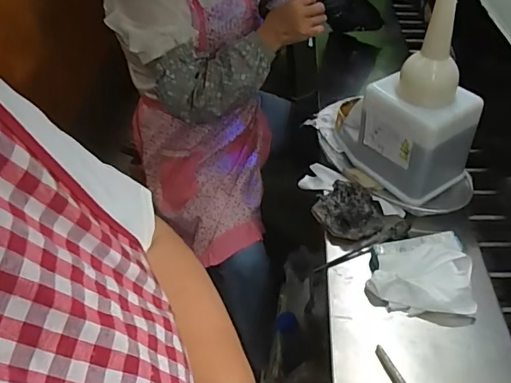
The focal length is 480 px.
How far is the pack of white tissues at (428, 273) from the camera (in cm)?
69.8
